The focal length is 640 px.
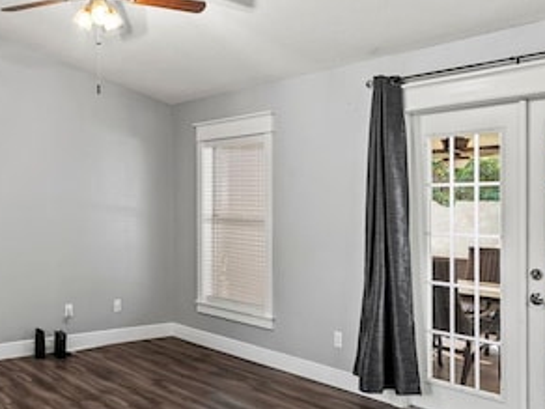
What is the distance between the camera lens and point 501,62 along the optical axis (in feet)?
13.2

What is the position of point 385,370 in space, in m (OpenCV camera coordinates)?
(0.75, 1.14, 4.52)

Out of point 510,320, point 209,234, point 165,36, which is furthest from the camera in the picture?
point 209,234

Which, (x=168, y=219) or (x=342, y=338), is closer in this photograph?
(x=342, y=338)

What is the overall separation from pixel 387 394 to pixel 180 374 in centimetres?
168

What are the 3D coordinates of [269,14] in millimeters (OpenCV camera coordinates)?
(-30, -1269, 4283)

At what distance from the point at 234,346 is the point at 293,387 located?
111 cm

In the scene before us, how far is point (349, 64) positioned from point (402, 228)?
4.37 feet

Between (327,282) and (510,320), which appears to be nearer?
(510,320)

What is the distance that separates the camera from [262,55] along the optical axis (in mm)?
5013

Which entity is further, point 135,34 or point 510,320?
point 135,34

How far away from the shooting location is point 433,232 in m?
4.58

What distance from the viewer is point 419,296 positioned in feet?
15.1

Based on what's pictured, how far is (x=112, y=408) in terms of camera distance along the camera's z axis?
4.36 meters

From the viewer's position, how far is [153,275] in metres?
6.63

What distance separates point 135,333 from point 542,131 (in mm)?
4250

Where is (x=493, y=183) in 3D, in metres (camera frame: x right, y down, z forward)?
(1.36, -0.13, 4.23)

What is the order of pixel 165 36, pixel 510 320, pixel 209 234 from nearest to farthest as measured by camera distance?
pixel 510 320 → pixel 165 36 → pixel 209 234

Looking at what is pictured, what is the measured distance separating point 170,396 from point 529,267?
257cm

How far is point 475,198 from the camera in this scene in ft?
14.2

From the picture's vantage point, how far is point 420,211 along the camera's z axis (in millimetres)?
4604

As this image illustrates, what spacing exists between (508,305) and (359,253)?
1.11 m

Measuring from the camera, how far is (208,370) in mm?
5429
